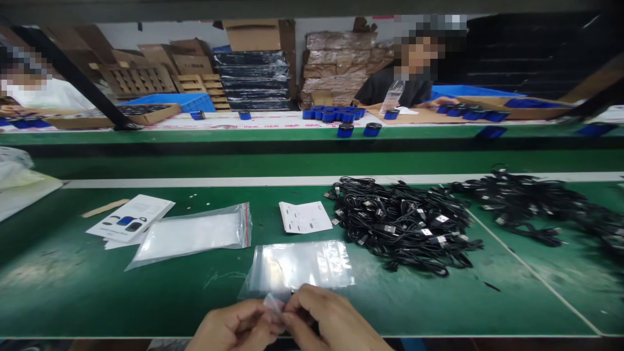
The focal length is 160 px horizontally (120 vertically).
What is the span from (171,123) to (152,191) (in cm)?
60.5

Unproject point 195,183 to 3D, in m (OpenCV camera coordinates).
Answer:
(-0.302, 0.028, 0.374)

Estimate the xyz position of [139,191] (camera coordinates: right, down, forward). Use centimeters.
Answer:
(-43.5, 5.3, 35.1)

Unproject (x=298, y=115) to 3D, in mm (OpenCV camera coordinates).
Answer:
(-74, -430, 839)

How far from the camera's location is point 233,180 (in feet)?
1.308

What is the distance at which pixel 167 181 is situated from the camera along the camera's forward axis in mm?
372

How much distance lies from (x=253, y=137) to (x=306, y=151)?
9.24 inches

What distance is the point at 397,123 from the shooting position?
776 mm

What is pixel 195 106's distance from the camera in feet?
3.511

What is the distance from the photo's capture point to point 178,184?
37.0 cm

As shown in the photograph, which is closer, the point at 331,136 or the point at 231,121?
the point at 331,136

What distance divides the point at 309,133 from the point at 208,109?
1228 mm

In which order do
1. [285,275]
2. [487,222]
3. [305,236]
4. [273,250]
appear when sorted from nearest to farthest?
1. [285,275]
2. [273,250]
3. [305,236]
4. [487,222]

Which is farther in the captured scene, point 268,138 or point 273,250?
point 268,138

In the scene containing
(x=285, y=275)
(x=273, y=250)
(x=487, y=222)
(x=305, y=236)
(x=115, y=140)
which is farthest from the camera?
(x=115, y=140)

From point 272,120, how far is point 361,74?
282.2 cm

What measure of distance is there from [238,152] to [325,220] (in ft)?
1.671

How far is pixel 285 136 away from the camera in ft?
2.112

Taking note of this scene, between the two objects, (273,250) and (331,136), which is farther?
(331,136)

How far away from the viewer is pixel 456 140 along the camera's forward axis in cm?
70.0

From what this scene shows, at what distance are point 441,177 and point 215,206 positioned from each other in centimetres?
56.4

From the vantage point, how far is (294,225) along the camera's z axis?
0.931ft

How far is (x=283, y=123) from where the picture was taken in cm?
74.8
